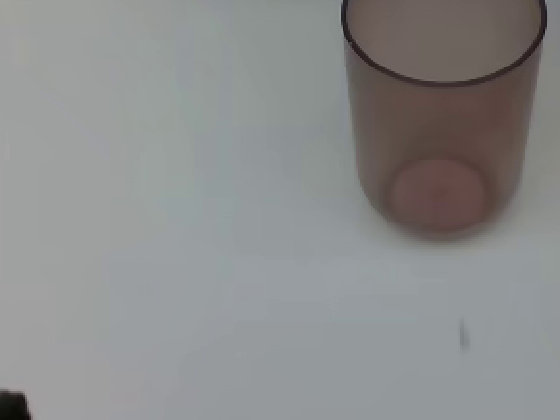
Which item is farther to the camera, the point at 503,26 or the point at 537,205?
the point at 537,205

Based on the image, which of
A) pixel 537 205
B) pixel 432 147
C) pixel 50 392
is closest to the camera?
pixel 432 147

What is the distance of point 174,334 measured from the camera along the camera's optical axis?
0.44 m

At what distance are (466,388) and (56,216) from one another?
17.8 centimetres

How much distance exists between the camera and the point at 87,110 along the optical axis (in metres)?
0.51

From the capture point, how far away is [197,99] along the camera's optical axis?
51.1cm

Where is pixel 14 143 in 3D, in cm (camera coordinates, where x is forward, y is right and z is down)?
(50.5, -11.2, -2.8)

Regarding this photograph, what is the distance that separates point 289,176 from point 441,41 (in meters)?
0.09

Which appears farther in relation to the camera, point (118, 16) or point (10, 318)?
point (118, 16)

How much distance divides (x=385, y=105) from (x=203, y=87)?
0.463 ft

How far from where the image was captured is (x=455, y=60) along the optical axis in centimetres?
42.8

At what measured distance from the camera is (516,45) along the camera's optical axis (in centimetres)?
39.9

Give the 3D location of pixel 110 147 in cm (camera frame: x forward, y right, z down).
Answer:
(49.9, -7.1, -2.7)

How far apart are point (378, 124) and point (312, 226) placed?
0.238 feet

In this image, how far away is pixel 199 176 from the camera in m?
0.49

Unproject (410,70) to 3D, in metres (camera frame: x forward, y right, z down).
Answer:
(0.429, 0.048, -0.052)

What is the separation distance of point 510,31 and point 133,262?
17.1 cm

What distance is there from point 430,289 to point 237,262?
0.07 meters

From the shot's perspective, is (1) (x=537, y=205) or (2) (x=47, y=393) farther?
(1) (x=537, y=205)

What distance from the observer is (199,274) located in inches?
17.99

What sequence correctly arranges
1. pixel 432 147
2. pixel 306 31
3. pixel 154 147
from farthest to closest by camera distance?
pixel 306 31 → pixel 154 147 → pixel 432 147

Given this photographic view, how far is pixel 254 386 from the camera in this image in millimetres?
427

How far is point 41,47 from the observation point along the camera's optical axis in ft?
1.76
